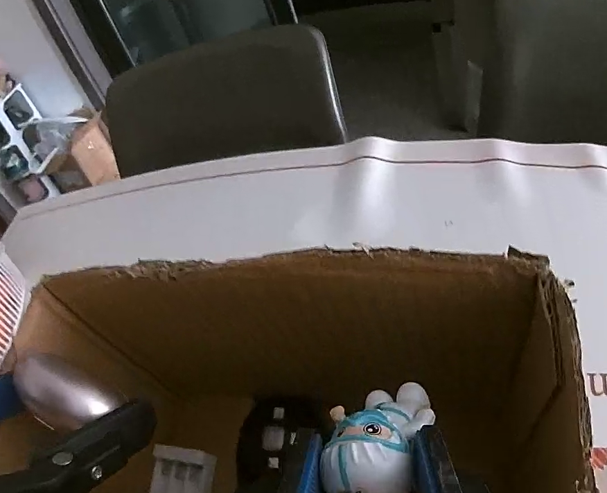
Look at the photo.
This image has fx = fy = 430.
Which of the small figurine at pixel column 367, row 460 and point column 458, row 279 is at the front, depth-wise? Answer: the small figurine at pixel column 367, row 460
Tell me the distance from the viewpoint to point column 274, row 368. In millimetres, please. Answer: That's 218 mm.
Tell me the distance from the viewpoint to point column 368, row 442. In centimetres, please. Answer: It's about 10 cm away.
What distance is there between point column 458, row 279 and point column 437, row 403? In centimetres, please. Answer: About 12 cm, straight-line.
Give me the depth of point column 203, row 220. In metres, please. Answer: It's about 0.44 m away.
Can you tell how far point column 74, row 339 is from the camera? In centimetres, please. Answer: It's roughly 21 cm from the lens.
